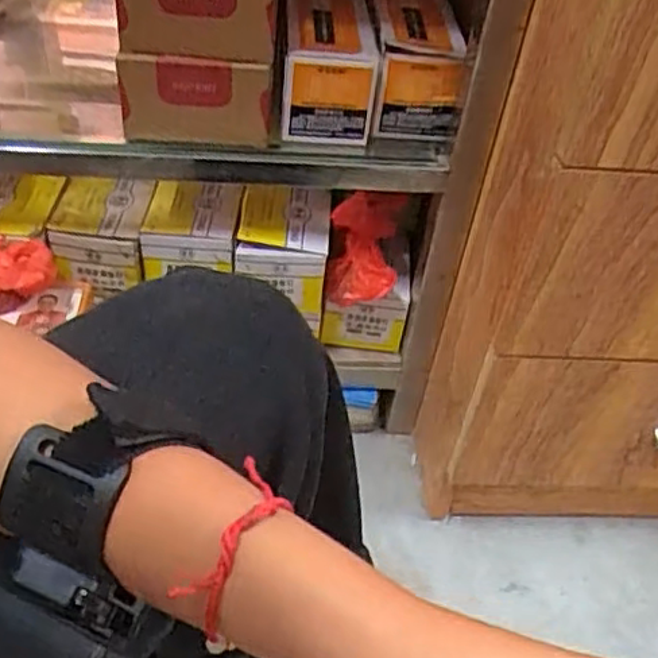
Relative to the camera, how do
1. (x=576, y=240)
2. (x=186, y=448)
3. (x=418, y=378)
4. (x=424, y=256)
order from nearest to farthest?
(x=186, y=448) → (x=576, y=240) → (x=424, y=256) → (x=418, y=378)

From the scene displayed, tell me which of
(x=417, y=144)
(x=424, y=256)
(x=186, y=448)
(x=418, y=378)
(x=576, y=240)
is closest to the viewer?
(x=186, y=448)

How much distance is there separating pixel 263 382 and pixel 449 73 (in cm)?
39.6

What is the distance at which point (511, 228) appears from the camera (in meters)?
0.565

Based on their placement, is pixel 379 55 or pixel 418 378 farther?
pixel 418 378

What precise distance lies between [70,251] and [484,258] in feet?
1.146

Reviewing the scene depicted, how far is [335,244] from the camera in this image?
70.1cm

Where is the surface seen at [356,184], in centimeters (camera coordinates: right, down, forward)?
(2.3, -11.8, 62.9)

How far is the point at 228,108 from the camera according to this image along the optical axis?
0.567m

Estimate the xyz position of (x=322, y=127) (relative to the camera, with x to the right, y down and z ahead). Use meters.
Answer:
(-0.005, -0.158, 0.604)

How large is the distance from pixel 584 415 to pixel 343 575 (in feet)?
1.651

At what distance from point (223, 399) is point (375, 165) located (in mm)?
375

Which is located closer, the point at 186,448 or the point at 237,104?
the point at 186,448

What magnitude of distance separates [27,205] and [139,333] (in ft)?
1.420

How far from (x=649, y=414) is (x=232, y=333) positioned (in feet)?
1.530

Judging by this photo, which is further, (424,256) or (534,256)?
(424,256)

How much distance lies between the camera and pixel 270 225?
26.16 inches

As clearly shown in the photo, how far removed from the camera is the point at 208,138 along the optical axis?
1.929 ft

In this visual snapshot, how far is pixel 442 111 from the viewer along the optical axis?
62.0 cm

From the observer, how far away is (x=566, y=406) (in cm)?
64.0

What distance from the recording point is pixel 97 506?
21.5 centimetres

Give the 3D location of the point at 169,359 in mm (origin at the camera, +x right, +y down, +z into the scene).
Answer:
(-60, 11, 290)

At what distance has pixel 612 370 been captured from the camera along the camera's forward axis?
0.610 m
